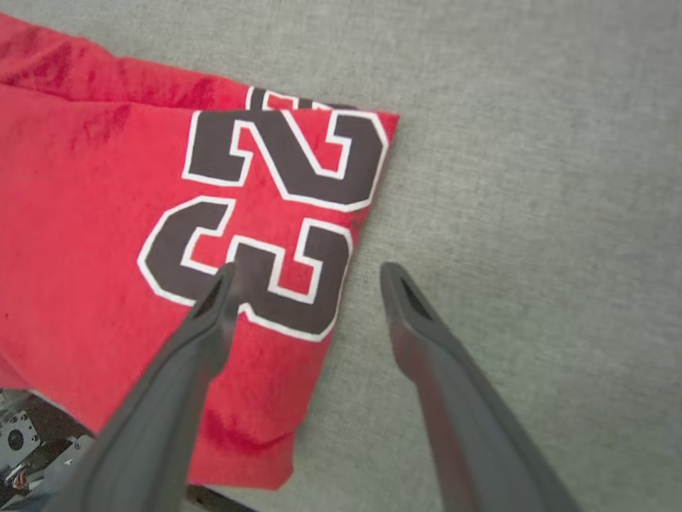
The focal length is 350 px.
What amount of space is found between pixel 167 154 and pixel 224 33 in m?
0.074

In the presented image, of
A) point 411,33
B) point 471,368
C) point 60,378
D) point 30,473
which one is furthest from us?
point 30,473

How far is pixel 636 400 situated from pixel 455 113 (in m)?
0.130

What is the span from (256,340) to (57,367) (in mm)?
87

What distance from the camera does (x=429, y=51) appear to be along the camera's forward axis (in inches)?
5.99

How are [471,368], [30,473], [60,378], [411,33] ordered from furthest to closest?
1. [30,473]
2. [411,33]
3. [60,378]
4. [471,368]

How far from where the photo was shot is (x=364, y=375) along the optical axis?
0.485 ft

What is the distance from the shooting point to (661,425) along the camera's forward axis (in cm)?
13.4

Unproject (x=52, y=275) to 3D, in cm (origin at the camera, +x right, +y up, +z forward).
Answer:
(-12.3, -0.8, 13.4)

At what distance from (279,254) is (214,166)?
47 mm

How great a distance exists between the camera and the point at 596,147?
0.463 feet

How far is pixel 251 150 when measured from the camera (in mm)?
136

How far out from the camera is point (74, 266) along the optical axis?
0.134 m

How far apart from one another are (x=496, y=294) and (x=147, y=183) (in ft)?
0.489

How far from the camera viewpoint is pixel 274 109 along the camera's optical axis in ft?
0.480

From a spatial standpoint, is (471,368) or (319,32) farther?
(319,32)

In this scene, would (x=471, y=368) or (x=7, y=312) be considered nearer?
(x=471, y=368)

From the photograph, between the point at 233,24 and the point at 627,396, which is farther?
the point at 233,24

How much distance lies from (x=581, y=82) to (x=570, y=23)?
0.028 metres

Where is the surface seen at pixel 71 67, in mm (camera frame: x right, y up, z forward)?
(-125, 88, 145)

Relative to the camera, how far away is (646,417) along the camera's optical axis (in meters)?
0.135

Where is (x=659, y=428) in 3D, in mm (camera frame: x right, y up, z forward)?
(118, -64, 134)

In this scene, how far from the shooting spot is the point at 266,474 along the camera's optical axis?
13.8cm
